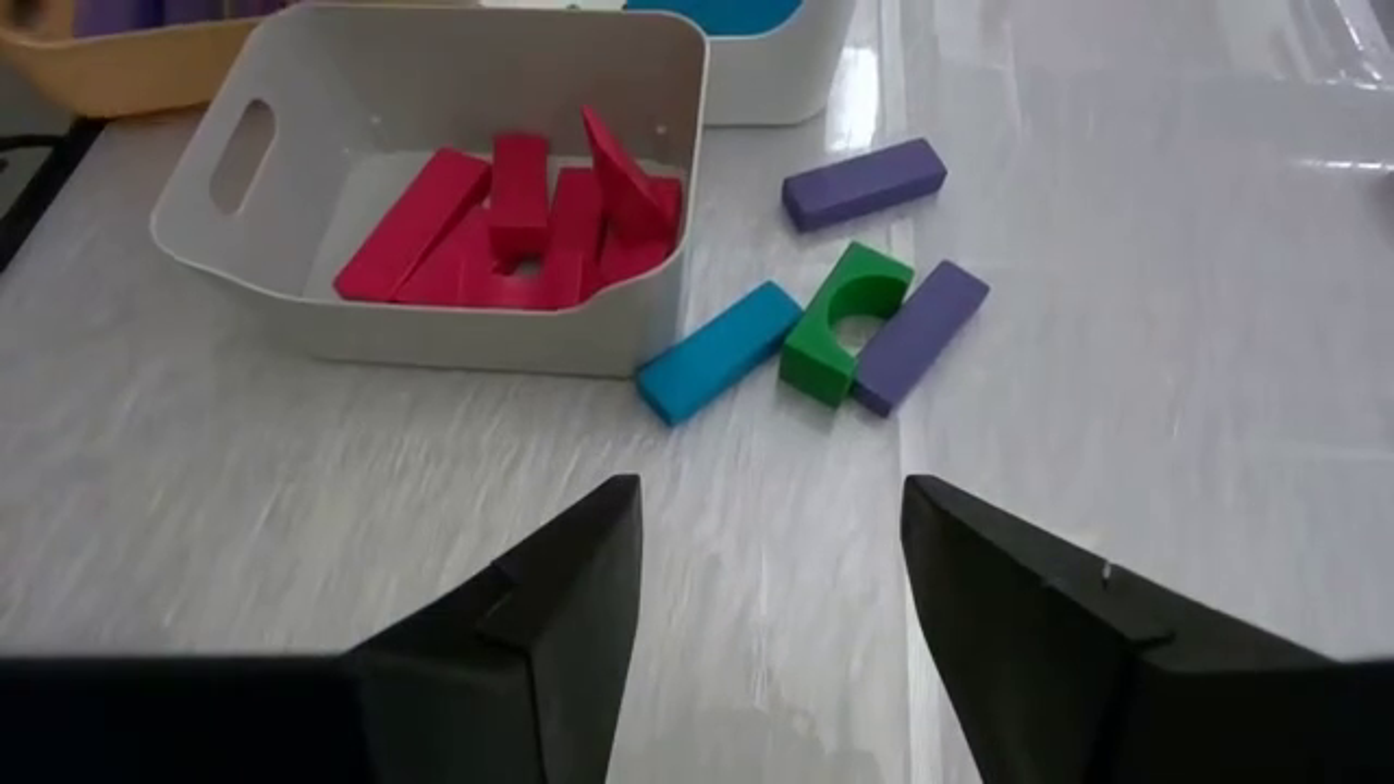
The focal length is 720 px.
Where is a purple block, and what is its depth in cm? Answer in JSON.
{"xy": [920, 334], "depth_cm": 30.0}
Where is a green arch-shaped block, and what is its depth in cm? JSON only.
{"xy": [846, 316], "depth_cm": 31.8}
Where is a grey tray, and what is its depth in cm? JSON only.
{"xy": [327, 305], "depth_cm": 26.5}
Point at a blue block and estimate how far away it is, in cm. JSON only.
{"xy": [719, 349], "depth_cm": 29.8}
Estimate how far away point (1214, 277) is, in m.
0.326
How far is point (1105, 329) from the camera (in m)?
0.316
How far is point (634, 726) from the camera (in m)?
0.252
